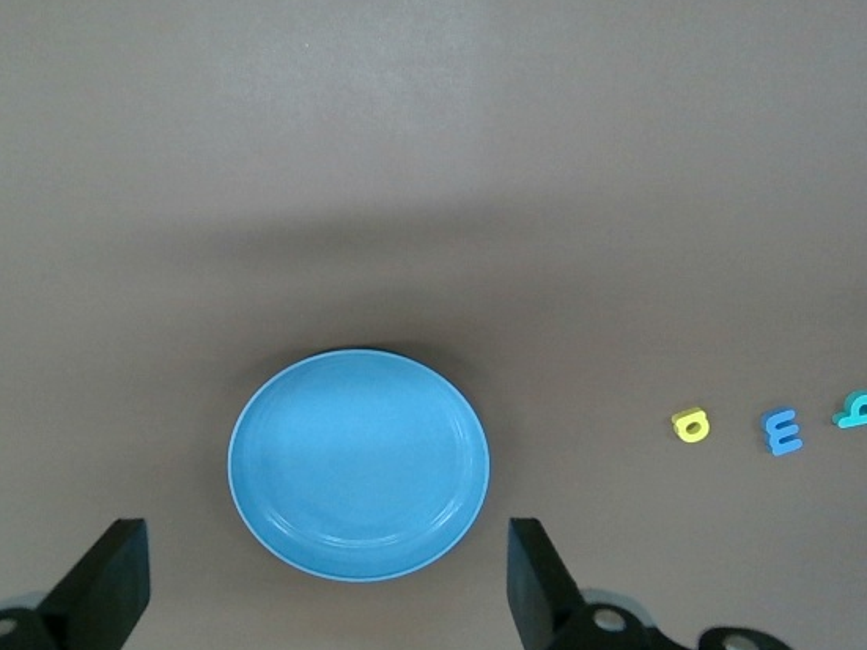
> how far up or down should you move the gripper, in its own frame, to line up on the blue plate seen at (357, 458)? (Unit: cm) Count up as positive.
-8.9
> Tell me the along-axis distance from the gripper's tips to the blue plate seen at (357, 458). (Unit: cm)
30.8
